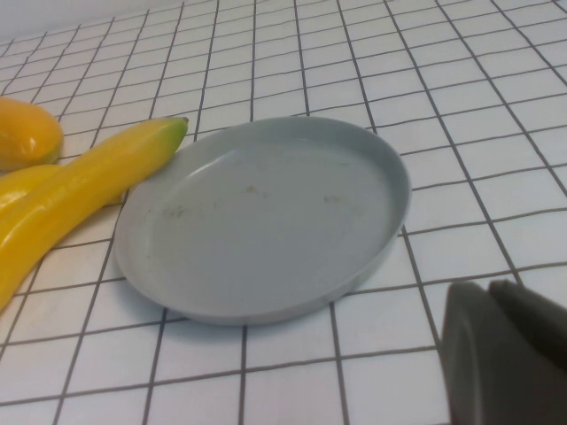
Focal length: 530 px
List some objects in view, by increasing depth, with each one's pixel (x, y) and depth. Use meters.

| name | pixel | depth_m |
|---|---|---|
| gray plate | [266, 220] | 0.338 |
| yellow banana | [60, 203] | 0.344 |
| yellow banana | [29, 135] | 0.425 |

